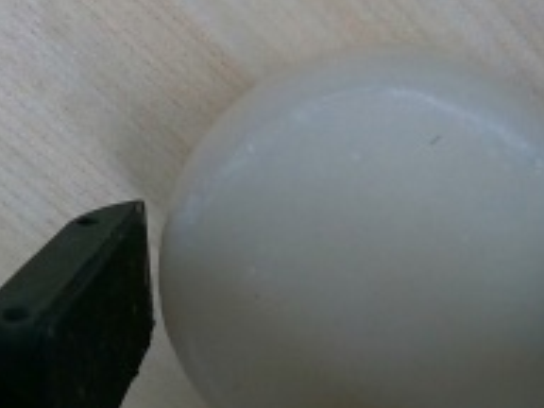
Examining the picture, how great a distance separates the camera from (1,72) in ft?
0.370

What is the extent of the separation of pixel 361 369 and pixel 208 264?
2.4cm

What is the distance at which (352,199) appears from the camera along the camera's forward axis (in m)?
0.074

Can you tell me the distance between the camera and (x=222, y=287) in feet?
0.262

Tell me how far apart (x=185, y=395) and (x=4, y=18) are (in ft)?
0.267

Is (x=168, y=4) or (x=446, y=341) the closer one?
(x=446, y=341)

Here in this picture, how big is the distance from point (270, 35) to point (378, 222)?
49 millimetres

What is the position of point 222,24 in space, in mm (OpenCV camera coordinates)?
(-9, -32, 109)

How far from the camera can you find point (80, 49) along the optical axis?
0.365 feet

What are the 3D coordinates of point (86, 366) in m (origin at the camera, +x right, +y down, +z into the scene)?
(-0.022, 0.019, 0.074)

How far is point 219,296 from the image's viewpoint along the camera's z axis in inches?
3.17

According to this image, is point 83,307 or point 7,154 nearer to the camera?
point 83,307

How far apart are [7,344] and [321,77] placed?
0.046 m

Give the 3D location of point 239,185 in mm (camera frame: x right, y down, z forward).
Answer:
(-4, -2, 76)

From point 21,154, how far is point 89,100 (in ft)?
0.055

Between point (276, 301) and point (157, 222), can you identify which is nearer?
point (276, 301)

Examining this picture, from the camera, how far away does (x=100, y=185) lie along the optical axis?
0.119 m

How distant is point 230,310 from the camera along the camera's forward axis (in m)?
0.080

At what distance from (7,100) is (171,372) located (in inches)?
2.46

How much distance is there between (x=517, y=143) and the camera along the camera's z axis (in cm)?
7.2

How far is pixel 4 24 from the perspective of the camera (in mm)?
110
